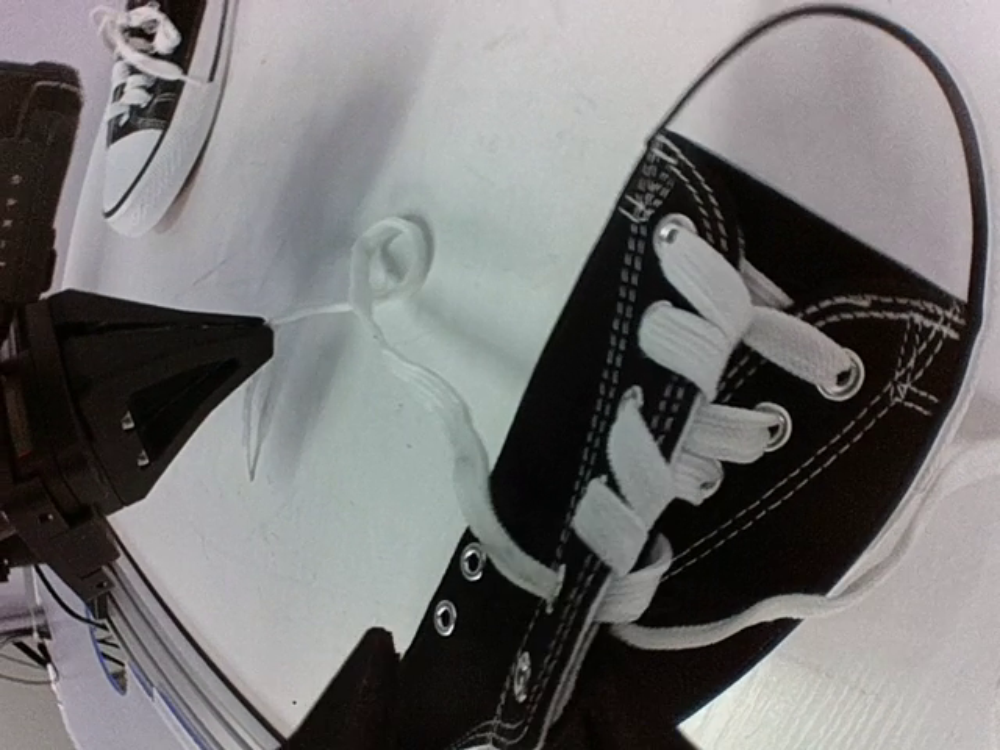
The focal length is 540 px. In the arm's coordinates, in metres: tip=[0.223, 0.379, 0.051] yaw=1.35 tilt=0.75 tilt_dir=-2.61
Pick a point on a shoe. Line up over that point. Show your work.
Shoe: pixel (172, 46)
Where the gripper would land: (601, 572)
Error right in the image ≈ -0.225 m
Error up in the image ≈ 0.253 m
Image right, in the arm's axes = (cos(yaw), sin(yaw)) = (cos(1.35), sin(1.35)) = (0.219, 0.976)
Image up, in the arm's axes = (-sin(yaw), cos(yaw)) = (-0.976, 0.219)
Move = error right × image right + error up × image up = -0.225 × (0.219, 0.976) + 0.253 × (-0.976, 0.219) = (-0.296, -0.164) m
Target = tip + move = (0.223, 0.379) + (-0.296, -0.164) = (-0.073, 0.215) m
Distance to move = √((-0.296)² + (-0.164)²) = 0.338 m
Already lined up (within 0.02 m)? 0.338 ≥ 0.02, so no
